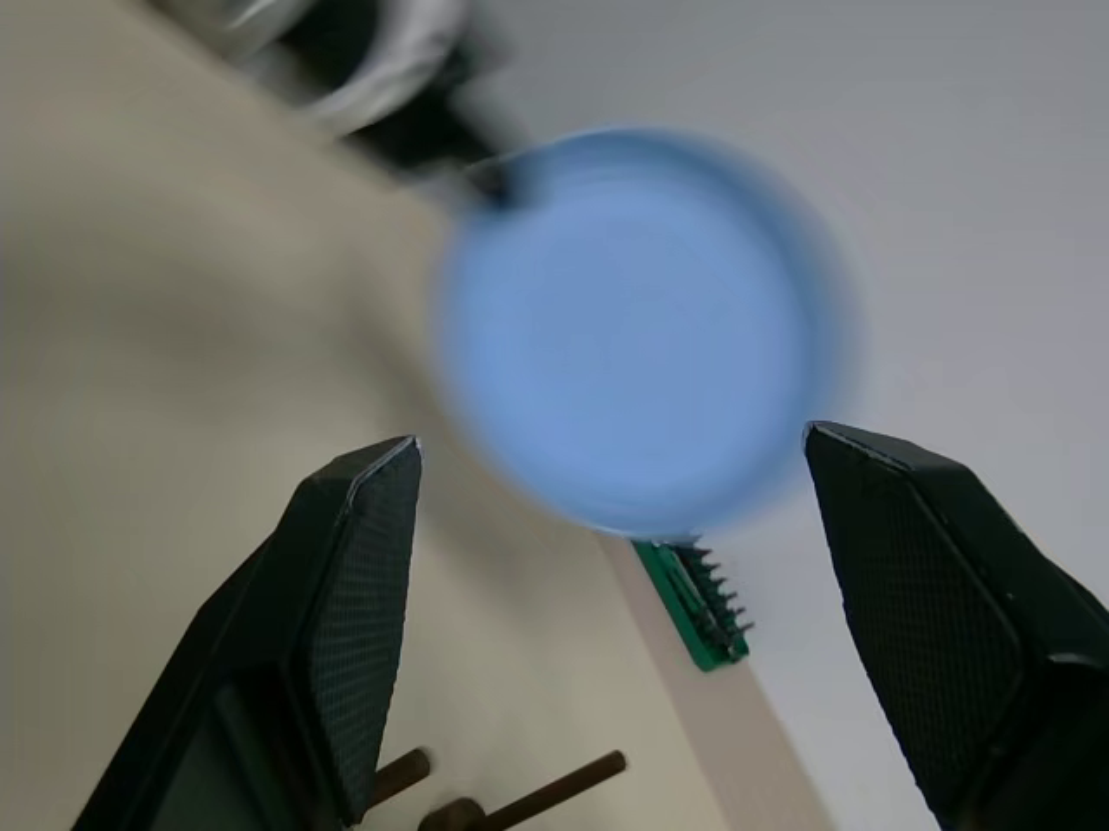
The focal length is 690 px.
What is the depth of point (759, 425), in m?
0.297
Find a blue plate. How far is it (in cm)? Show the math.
Position in the image: (636, 347)
Edges: (448, 258), (820, 401)
Span in pixels = √((820 − 448)² + (401 − 258)²) = 399 px
Actual span ≈ 17.6 cm
Depth = focal length × actual span / span in pixels = 690 × 17.6 / 399 = 30.4 cm
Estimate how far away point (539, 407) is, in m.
0.313
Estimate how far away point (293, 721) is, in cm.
6.1
